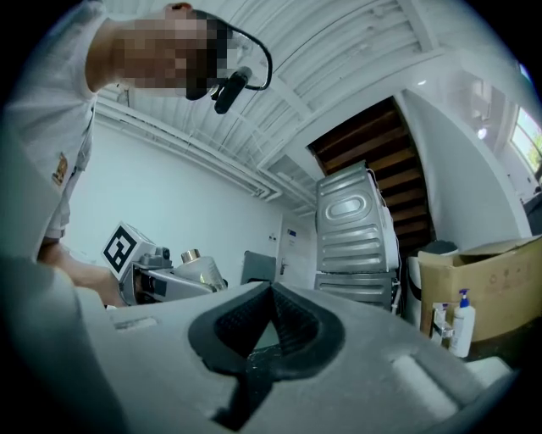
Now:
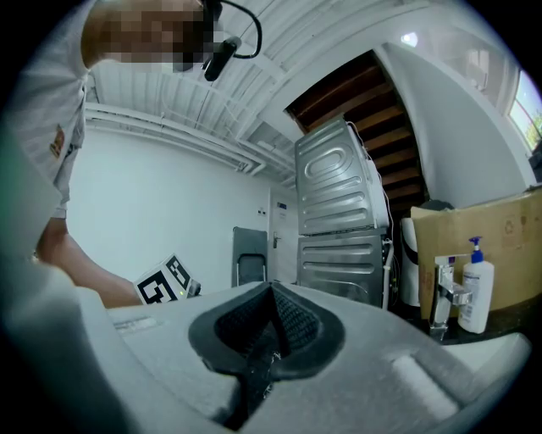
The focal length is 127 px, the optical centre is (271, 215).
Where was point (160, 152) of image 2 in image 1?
[183, 167]
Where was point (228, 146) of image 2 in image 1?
[248, 172]
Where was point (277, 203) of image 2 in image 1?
[287, 229]
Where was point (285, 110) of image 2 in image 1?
[307, 147]
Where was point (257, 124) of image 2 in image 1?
[279, 156]
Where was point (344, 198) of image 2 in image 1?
[361, 243]
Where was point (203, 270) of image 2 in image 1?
hidden
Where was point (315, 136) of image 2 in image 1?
[337, 180]
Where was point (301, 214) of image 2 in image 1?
[321, 252]
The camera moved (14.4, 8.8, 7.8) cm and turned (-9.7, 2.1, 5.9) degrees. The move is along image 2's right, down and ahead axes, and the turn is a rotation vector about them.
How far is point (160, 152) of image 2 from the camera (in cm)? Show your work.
In image 1: (183, 167)
Lens distortion: too large to triangulate
Depth: about 152.0 cm
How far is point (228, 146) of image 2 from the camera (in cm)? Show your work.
In image 1: (248, 172)
Lens distortion: too large to triangulate
Depth: about 180.4 cm
